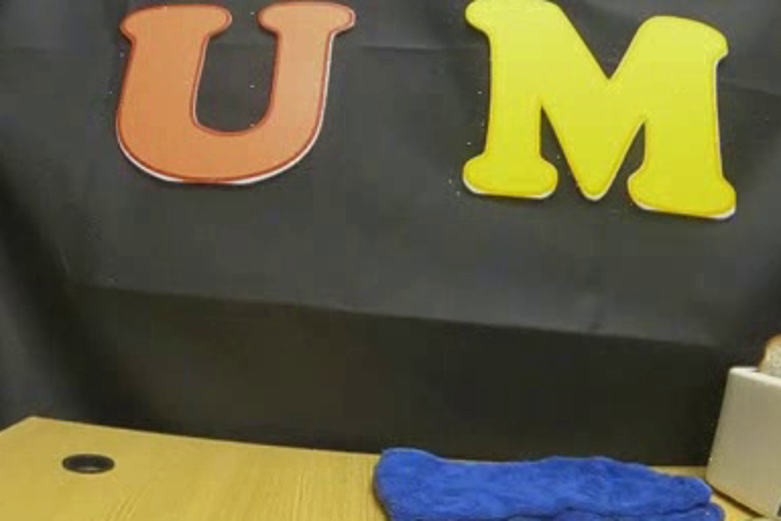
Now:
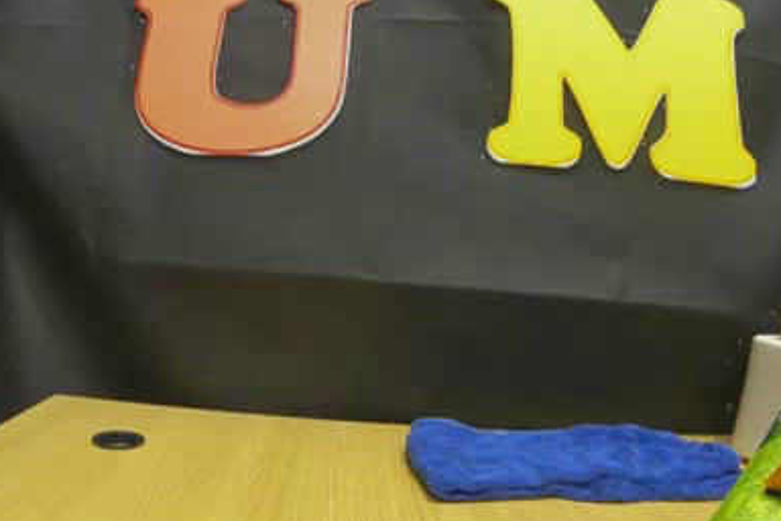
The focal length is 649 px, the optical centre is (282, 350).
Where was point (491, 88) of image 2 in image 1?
[468, 118]
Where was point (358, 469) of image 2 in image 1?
[323, 498]
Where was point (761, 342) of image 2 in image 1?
[737, 375]
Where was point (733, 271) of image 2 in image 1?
[708, 303]
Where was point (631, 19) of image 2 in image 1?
[612, 47]
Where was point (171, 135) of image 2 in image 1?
[151, 162]
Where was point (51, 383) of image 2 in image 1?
[27, 405]
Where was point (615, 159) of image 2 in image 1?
[591, 190]
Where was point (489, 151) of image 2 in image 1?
[464, 181]
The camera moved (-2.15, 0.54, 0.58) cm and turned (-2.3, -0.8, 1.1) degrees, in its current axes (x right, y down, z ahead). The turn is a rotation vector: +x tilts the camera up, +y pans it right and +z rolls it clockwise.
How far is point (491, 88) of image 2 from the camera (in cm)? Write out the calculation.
In image 1: (468, 118)
Lens distortion: too large to triangulate
Estimated depth ≈ 68.5 cm
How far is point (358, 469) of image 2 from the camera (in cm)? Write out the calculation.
In image 1: (323, 498)
Lens distortion: too large to triangulate
Estimated depth ≈ 60.7 cm
